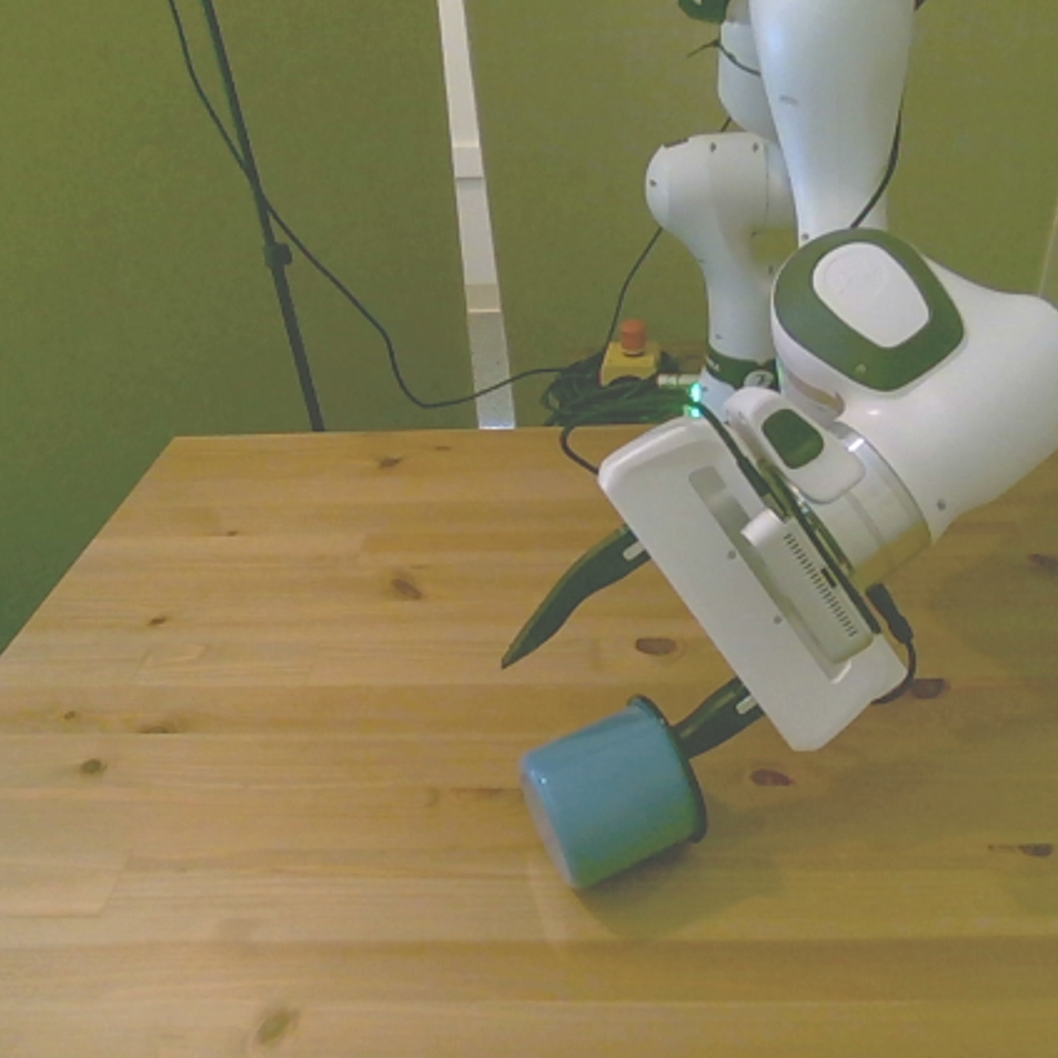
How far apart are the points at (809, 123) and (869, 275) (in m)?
0.183
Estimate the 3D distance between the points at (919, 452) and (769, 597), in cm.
10.8
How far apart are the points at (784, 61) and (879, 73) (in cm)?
6.0
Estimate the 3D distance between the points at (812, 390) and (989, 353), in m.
0.099
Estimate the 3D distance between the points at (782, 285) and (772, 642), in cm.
19.6
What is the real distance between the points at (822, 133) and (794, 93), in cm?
3.3
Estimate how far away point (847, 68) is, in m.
0.619
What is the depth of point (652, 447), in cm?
50.5
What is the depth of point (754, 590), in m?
0.524
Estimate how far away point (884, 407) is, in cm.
51.5
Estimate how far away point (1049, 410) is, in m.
0.502
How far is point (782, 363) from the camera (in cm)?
56.3
